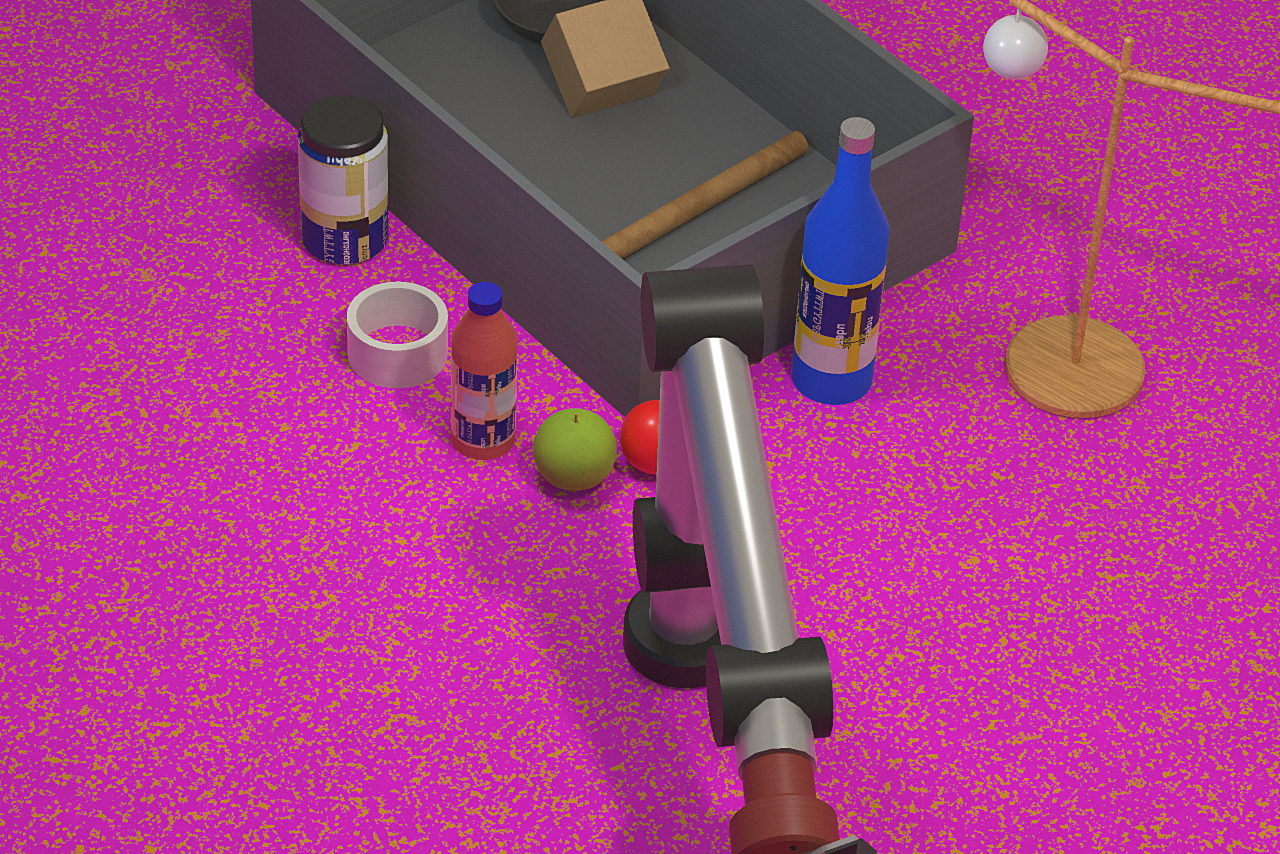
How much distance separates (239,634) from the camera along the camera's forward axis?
322.4cm

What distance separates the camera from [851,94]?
361.6 centimetres

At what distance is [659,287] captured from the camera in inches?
116.19

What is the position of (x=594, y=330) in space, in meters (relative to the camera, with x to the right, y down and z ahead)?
(-0.041, -0.088, 3.406)

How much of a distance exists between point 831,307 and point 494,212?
0.33 meters

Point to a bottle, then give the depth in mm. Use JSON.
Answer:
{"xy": [842, 278], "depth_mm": 3344}

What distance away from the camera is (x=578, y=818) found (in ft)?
10.15

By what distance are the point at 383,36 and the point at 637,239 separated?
1.342ft

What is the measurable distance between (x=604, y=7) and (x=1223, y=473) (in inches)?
30.69

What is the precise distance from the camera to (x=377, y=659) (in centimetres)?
321.0

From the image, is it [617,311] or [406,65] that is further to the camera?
[406,65]

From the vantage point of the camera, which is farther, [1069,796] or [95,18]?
[95,18]

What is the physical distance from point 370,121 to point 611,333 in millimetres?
319

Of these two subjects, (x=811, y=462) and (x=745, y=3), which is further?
(x=745, y=3)

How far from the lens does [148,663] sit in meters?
3.20

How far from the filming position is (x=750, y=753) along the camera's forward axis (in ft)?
9.37

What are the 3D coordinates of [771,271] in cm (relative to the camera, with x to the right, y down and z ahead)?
(12.0, -14.2, 341.9)

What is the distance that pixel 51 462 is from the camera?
132.40 inches
